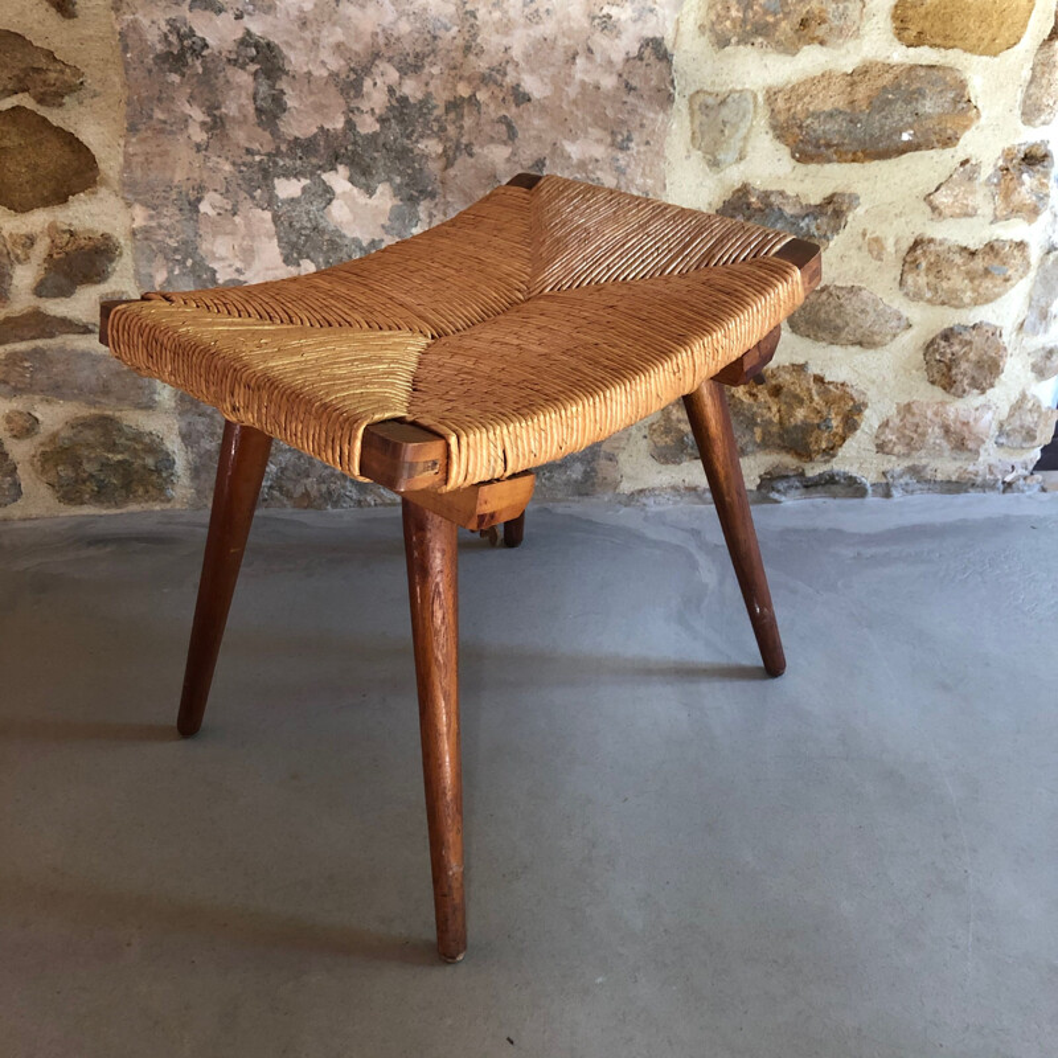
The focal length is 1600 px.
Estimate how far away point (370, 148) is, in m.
1.629
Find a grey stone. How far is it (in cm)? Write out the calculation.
Location: (873, 113)
Edge pixels: (773, 121), (976, 107)
Span in pixels = sqrt((976 - 773)**2 + (121 - 107)**2) = 203 px
True span ~ 21.0 cm
Distance = focal length * true span / span in pixels = 1600 * 21.0 / 203 = 165.5 cm
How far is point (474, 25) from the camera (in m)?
1.583
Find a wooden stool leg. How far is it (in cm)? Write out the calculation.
Location: (439, 706)
Edge pixels: (423, 508), (451, 960)
Span in pixels = sqrt((451 - 423)**2 + (960 - 508)**2) = 453 px
True span ~ 31.7 cm
Distance = focal length * true span / span in pixels = 1600 * 31.7 / 453 = 112.0 cm
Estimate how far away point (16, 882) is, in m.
1.241
